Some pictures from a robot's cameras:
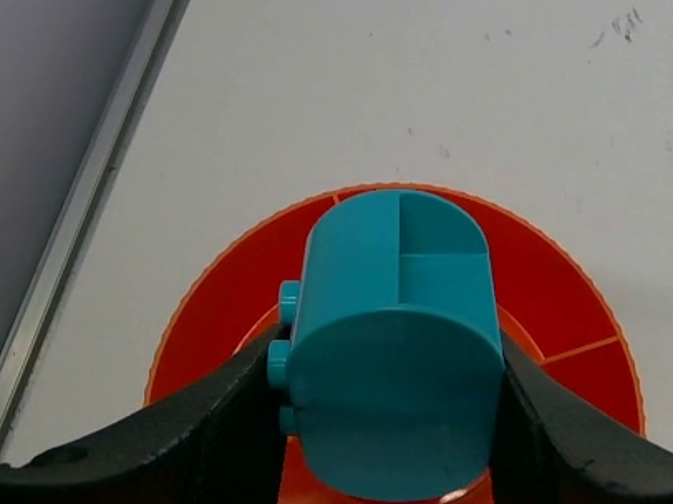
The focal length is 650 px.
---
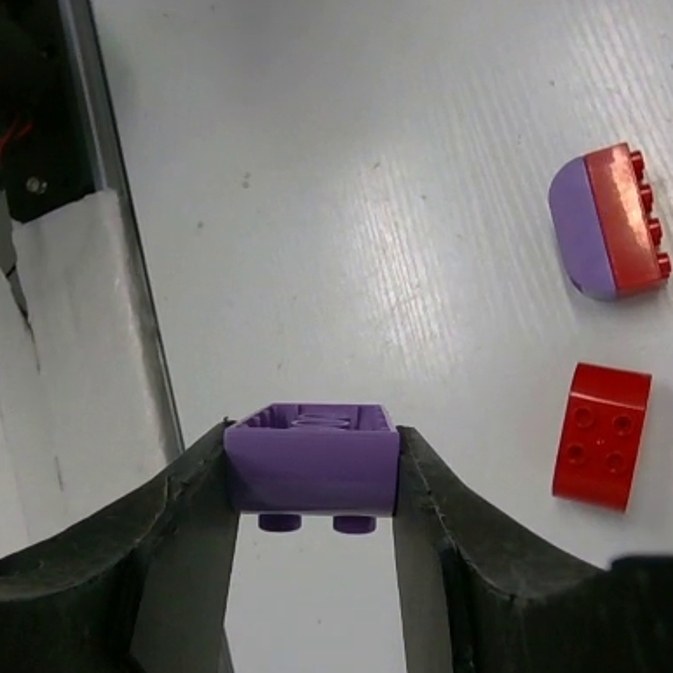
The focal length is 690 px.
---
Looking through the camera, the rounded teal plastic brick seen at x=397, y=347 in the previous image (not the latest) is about 11.3 centimetres away.
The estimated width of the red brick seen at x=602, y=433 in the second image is 3.2 centimetres.
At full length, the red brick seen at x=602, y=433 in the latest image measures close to 5.9 centimetres.
